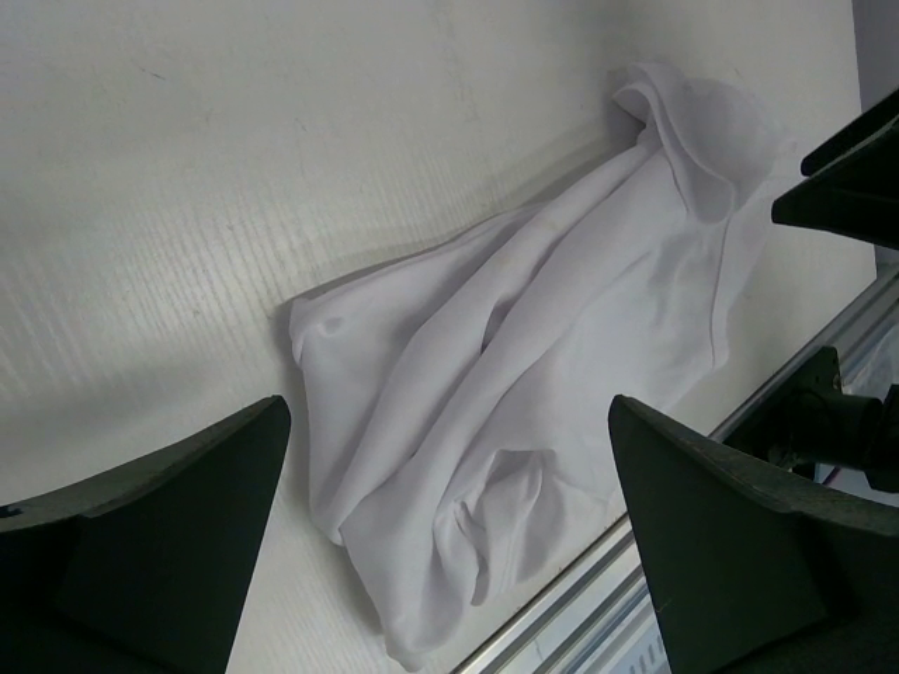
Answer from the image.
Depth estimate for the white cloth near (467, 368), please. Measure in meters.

0.253 metres

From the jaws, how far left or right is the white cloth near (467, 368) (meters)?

0.008 metres right

